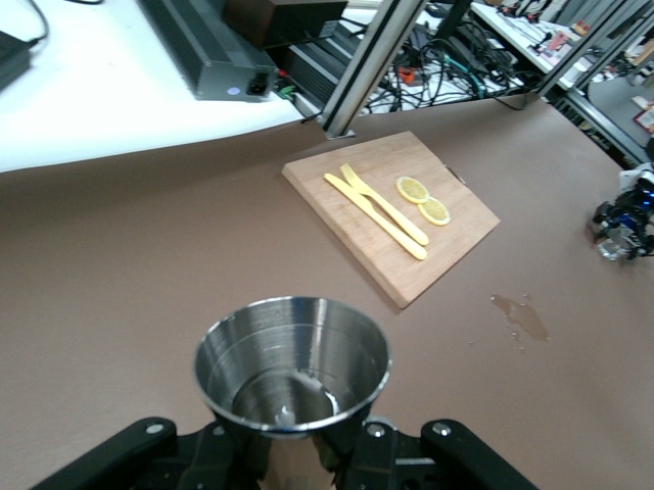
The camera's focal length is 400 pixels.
Report the point-to-point distance between the spot at pixel (205, 470) and the spot at pixel (501, 105). Report lengths in inches. No need to be exact. Answer in JSON.
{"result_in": 51}
Distance of the spot at pixel (337, 395) from the lens (inches)? No need to be exact. Answer in JSON.
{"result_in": 5}
Estimate depth: the spot at pixel (485, 452). Report lengths in inches. No need to be exact. Answer in JSON.
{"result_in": 4}
Depth-wise, the spot at pixel (459, 82) or the jigger @ (293, 368): which comes first? Answer in JSON.
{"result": "jigger @ (293, 368)"}
Depth-wise, how much farther is the spot at pixel (501, 105) than the spot at pixel (292, 321) (inches)? No need to be exact. Answer in JSON.
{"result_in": 41}
